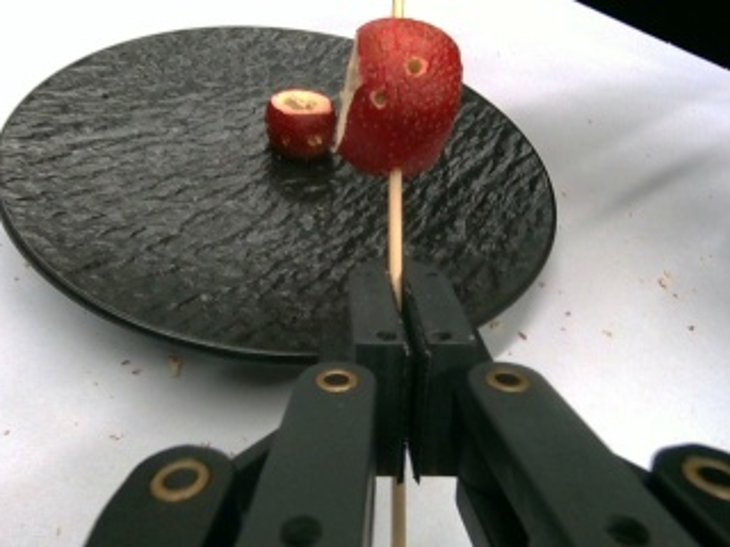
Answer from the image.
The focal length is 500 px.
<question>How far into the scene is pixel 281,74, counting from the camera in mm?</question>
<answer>245</answer>
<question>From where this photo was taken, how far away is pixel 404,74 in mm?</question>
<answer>94</answer>
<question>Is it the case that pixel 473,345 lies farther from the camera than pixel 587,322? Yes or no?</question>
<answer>No.</answer>
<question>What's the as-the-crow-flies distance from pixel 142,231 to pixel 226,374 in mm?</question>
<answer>55</answer>
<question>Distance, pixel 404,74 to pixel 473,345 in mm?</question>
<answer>53</answer>
